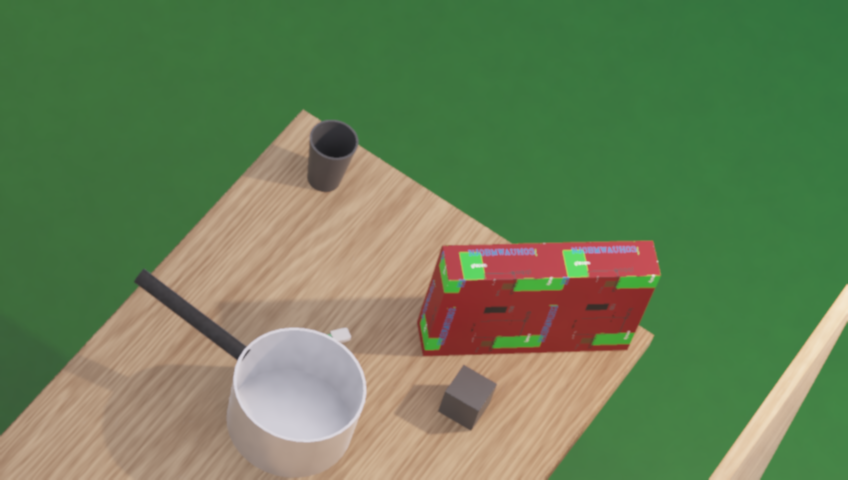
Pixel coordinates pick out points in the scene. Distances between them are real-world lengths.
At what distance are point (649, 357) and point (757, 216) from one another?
1.201ft

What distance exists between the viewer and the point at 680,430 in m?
4.561

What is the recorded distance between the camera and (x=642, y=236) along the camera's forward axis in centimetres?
476.7

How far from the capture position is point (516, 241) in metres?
4.714

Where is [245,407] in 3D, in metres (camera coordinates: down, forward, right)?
(0.217, 3.718, -0.232)

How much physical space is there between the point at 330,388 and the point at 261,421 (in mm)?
108

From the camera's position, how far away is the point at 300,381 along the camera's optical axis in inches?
147.88

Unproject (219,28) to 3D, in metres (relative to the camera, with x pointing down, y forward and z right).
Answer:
(-0.358, 4.855, -0.346)

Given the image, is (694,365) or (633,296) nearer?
(633,296)

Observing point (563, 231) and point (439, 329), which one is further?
point (563, 231)

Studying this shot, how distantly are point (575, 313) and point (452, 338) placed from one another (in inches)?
6.53

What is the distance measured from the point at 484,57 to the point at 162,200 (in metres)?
0.652

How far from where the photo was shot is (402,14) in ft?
16.226

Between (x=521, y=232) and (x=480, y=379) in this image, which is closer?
(x=480, y=379)

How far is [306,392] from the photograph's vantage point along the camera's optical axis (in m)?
3.748

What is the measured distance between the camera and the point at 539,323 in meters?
3.791

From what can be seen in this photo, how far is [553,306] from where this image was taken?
376.0 cm
